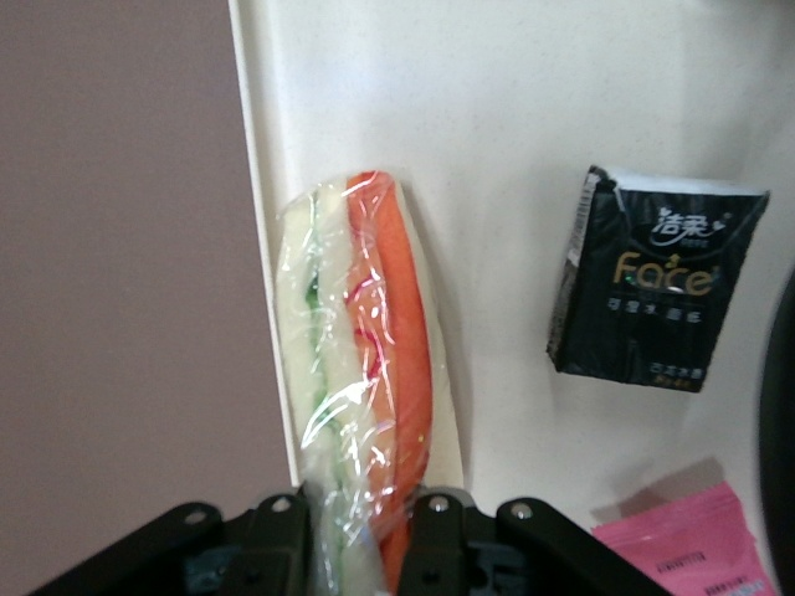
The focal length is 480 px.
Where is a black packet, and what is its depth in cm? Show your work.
Location: (658, 245)
Edge pixels: (631, 382), (678, 179)
Span in the image = √((678 - 631)² + (382 - 179)²) = 208 px
Physical span ≈ 7.0 cm
Distance from the camera = focal length · physical span / span in the image = 480 · 7.0 / 208 = 16.2 cm
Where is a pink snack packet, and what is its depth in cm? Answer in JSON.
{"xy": [693, 545], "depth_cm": 18.4}
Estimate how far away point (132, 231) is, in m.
0.20
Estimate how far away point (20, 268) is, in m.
0.22
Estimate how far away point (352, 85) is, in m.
0.18
